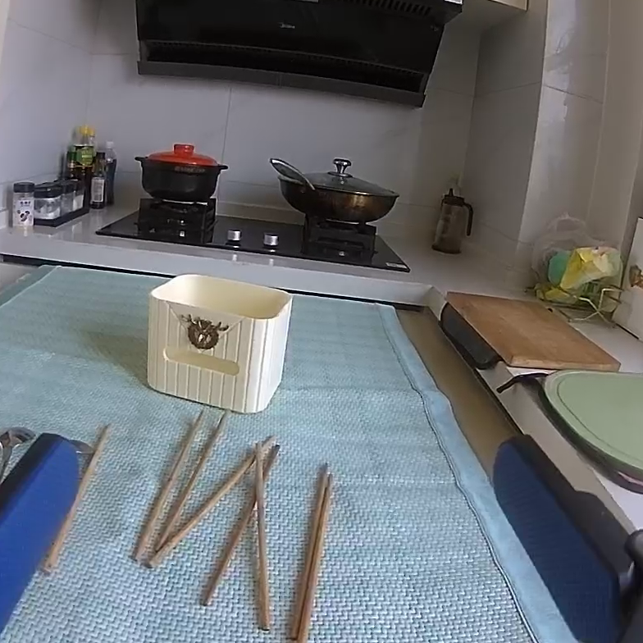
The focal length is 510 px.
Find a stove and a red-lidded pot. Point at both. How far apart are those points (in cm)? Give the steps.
Stove: at (157, 221), depth ≈ 129.4 cm
Red-lidded pot: at (180, 172), depth ≈ 126.4 cm
Gap in the image plane ≈ 13.7 cm
Depth gap = 129.4 − 126.4 = 3.0 cm
Straight-line distance = √(gap in the image plane² + depth gap²) = √(13.7² + 3.0²) = 14.0 cm
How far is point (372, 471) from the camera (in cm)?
52.0
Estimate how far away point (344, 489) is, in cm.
48.4
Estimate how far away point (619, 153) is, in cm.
97.6
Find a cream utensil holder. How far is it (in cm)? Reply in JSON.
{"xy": [216, 335], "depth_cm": 58.7}
